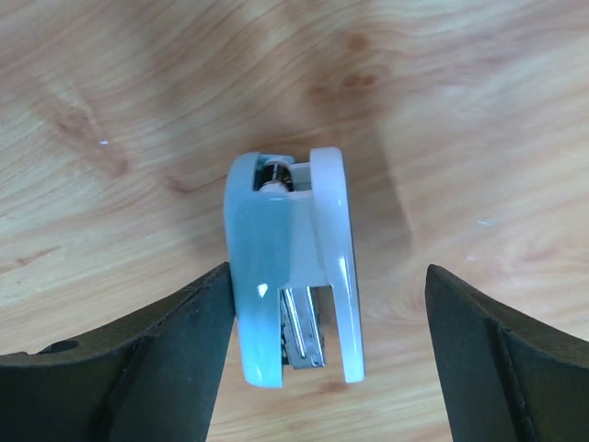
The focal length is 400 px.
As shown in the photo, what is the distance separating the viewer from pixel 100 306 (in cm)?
18.4

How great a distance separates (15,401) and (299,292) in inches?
3.51

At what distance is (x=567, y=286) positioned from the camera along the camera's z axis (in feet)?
0.559

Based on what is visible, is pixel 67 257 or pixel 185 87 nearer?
pixel 185 87

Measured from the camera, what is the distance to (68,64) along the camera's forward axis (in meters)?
0.123

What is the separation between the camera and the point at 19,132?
0.448 ft

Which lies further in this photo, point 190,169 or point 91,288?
point 91,288

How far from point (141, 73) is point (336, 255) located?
3.15 inches

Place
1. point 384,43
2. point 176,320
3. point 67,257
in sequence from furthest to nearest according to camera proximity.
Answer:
point 67,257 → point 384,43 → point 176,320

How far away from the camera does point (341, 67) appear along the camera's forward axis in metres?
0.120

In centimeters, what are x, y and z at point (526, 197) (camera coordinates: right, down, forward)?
(8.9, -0.9, 14.4)

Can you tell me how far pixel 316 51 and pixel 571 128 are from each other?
9.1cm

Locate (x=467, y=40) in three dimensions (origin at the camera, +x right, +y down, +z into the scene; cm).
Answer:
(5.2, -5.3, 11.3)

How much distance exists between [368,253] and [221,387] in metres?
0.119

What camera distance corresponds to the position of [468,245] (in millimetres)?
158

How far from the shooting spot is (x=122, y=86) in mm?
126

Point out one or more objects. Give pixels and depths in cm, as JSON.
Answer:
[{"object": "stapler", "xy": [291, 259], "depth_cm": 12.1}]

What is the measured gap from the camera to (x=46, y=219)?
15.7cm
